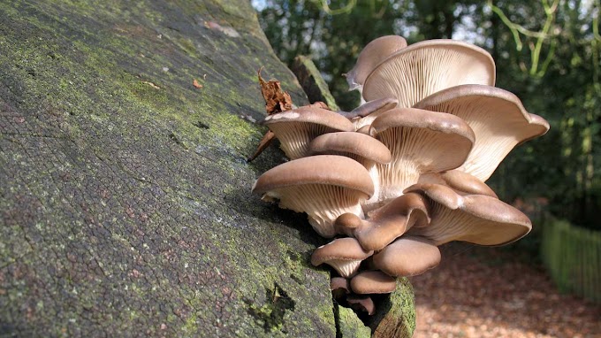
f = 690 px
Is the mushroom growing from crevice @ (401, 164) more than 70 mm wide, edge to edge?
Yes
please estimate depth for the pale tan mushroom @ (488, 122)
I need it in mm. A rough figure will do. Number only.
473
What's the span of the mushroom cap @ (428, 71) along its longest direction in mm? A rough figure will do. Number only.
94
